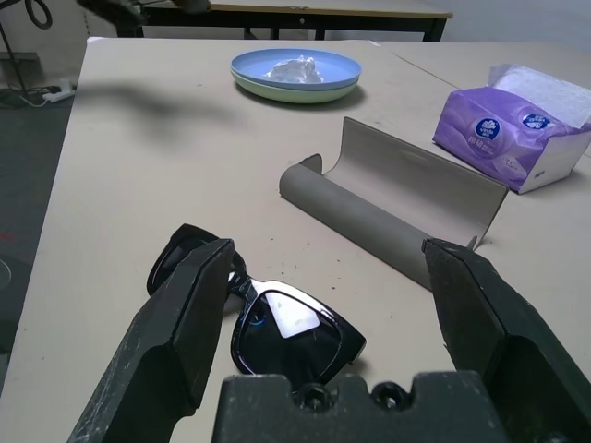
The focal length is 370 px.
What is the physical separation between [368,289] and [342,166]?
14.8 cm

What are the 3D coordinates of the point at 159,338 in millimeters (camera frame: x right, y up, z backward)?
(-28, -25, -76)

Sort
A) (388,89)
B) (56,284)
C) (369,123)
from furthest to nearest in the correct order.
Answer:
(388,89) > (369,123) > (56,284)

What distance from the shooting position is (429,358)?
200mm

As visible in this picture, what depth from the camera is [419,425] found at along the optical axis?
5.3cm

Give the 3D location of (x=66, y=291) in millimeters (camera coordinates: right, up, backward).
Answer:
(-129, -41, -207)

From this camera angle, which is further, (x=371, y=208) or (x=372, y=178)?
(x=372, y=178)

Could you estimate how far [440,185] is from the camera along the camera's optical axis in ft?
0.959

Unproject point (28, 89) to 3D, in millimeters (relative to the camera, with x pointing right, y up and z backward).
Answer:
(-1604, 803, -2192)

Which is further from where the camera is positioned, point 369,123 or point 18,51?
point 18,51

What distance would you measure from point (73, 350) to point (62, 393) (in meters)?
0.022

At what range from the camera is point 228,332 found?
7.85 inches

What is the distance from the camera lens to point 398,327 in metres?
0.215

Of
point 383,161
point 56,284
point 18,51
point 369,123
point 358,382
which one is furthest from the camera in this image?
point 18,51

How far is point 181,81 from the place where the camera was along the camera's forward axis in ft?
1.635

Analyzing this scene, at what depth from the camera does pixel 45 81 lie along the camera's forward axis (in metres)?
2.289

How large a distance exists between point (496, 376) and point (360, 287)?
6.17 inches

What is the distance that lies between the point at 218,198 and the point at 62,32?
2537 millimetres

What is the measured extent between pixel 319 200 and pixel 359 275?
0.070 meters

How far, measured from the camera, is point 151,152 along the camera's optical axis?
1.118ft

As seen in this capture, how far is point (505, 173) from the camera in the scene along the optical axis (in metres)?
0.354

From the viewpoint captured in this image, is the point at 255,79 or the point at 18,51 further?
the point at 18,51

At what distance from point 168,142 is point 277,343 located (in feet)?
0.832
